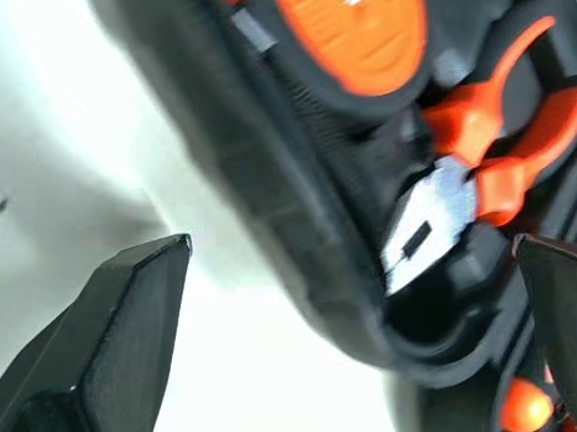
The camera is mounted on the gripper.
Is point (299, 286) at a shallower depth than point (74, 100)? True or false?
Answer: false
Is point (19, 313) at a shallower depth than point (364, 128)? True or false?
Answer: true
How far is point (344, 125) from me, looking through this camera?
Answer: 4.7 inches
distance from camera to point (436, 52)?
Answer: 5.7 inches
